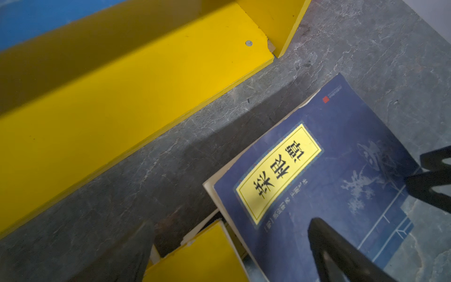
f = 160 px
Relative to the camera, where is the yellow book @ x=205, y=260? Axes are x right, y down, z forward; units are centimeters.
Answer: (-1.5, 7.9, 11.0)
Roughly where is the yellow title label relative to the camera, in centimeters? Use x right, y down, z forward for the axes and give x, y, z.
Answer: (5.8, 1.3, 14.2)
